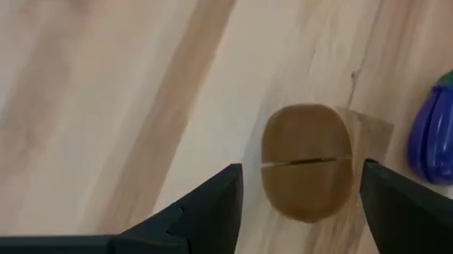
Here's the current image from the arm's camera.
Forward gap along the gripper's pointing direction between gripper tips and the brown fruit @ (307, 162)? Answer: 47 millimeters
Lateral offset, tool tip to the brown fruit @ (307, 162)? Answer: 9 millimeters right
